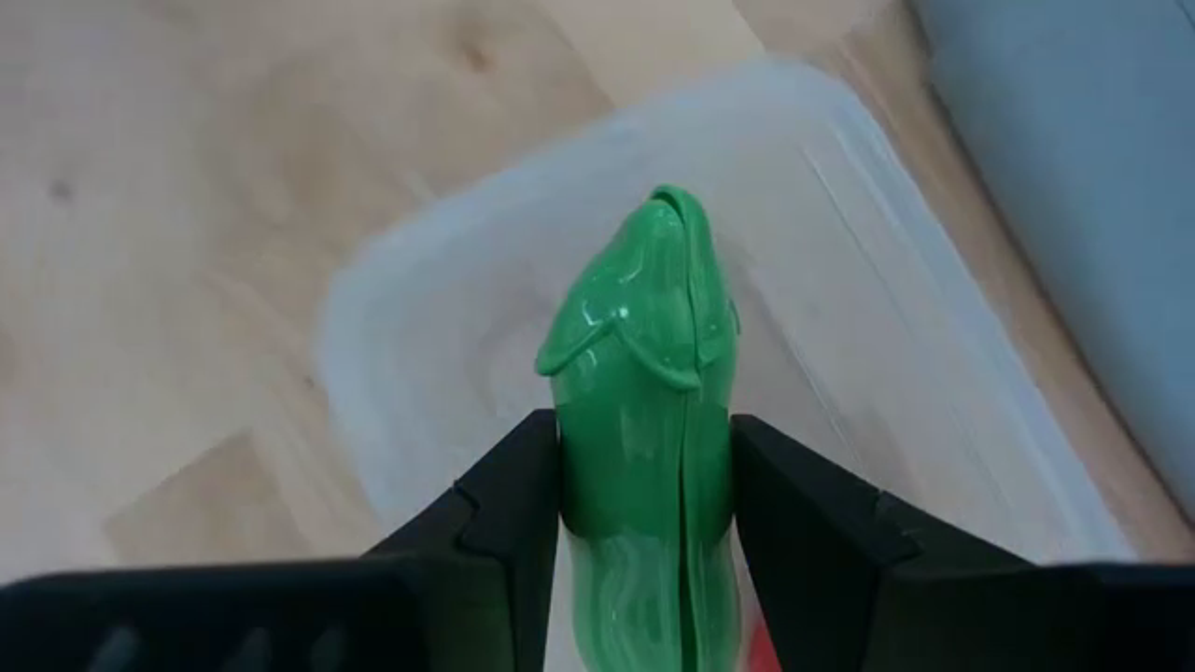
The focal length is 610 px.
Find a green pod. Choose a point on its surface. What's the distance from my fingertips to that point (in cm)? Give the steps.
Where the fingertips would meet: pixel (658, 447), depth ≈ 11.0 cm
Green pod: pixel (643, 320), depth ≈ 8.8 cm
Forward = object depth - fingertip depth = 8.8 - 11.0 = -2.2 cm
Right of the fingertips ≈ -0.4 cm
Down from the fingertips ≈ -2.2 cm
Distance = √(forward² + right² + down²) = √((-2.2)² + (-0.4)² + (-2.2)²) = 3.1 cm
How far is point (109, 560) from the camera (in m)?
0.163
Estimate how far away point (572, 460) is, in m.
0.093
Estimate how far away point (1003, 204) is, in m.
0.161
